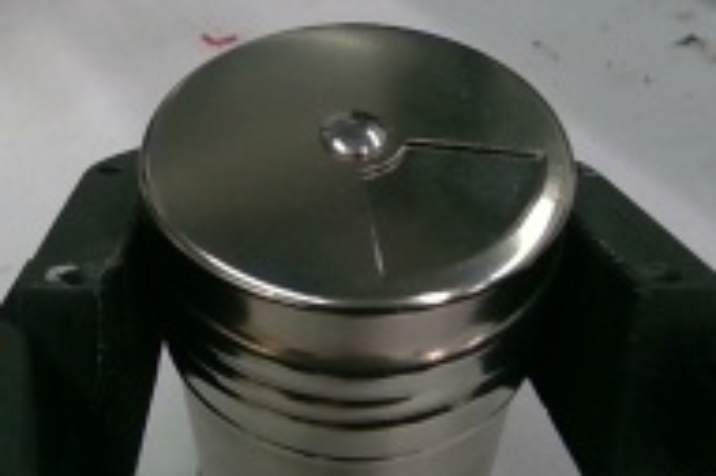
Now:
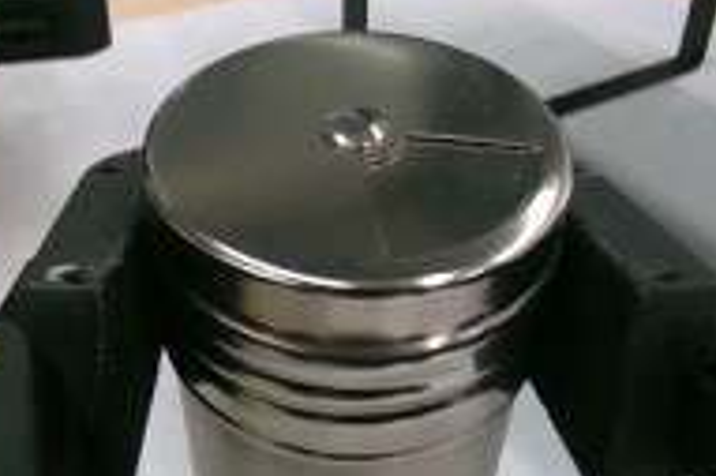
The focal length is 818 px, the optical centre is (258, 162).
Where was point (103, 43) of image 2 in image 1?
out of view
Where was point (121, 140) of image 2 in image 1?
out of view
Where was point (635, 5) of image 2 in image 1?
out of view
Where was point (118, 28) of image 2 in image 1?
out of view
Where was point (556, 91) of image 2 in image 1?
out of view
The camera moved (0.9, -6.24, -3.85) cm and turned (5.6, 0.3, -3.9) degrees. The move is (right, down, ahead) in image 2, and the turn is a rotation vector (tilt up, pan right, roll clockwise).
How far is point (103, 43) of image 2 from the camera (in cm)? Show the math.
In image 1: out of view, so can't triangulate
Depth ≈ 26.3 cm
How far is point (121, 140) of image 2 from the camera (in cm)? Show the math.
In image 1: out of view, so can't triangulate
Depth ≈ 37.3 cm
